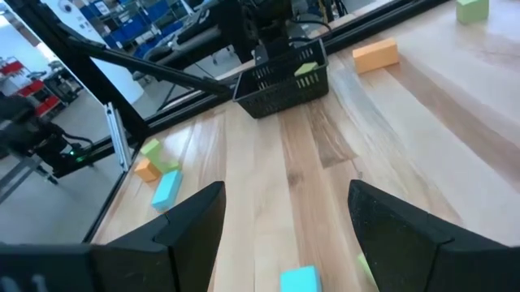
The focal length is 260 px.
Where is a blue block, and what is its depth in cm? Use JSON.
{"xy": [300, 279], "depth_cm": 20.1}
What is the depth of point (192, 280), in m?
0.071
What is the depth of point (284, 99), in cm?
41.0
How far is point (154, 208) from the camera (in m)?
0.383
